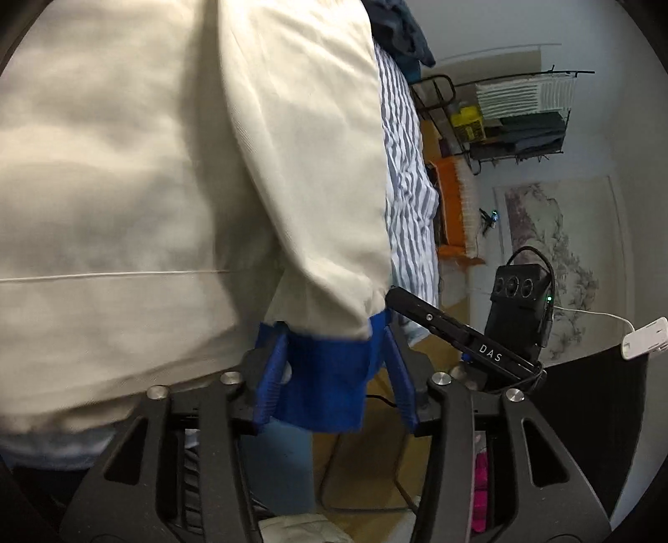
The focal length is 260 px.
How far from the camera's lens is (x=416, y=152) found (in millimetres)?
395

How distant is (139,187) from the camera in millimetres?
93

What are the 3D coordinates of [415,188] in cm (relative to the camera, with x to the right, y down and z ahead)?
(12.1, -11.6, 36.1)

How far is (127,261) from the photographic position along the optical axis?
0.089 metres

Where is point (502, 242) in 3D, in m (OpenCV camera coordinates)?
(2.273, -0.316, 2.926)

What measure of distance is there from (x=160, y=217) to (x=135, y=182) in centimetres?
2.3

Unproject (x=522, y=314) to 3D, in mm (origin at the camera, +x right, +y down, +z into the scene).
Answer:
(182, 47, 197)

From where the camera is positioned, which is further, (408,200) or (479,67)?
(479,67)

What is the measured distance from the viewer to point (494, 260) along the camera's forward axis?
2.936 meters

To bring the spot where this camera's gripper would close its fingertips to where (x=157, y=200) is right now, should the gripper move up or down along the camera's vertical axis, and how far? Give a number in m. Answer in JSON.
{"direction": "up", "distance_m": 0.066}

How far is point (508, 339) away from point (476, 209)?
6.215ft

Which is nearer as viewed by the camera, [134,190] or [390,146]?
[134,190]

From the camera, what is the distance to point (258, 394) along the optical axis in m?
0.074

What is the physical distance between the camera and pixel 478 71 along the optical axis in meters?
1.605

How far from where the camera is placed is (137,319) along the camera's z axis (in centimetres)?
9.1

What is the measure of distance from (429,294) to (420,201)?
14.3 cm

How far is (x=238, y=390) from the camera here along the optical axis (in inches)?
2.93

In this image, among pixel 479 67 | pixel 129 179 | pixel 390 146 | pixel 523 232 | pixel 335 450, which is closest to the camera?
pixel 129 179

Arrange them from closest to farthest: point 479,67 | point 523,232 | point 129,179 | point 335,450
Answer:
point 129,179, point 335,450, point 479,67, point 523,232

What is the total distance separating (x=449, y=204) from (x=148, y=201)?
1.781 m

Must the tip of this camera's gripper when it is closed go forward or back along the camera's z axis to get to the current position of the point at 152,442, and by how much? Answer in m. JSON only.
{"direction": "back", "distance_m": 0.086}

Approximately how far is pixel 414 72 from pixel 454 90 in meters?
1.625

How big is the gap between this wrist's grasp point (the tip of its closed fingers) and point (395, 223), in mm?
190

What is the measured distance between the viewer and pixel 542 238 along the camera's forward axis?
2.591m

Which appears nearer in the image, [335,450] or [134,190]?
[134,190]

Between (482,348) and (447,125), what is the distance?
2.472 metres

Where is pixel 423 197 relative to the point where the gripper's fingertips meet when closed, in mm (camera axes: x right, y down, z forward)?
(137, -139, 239)
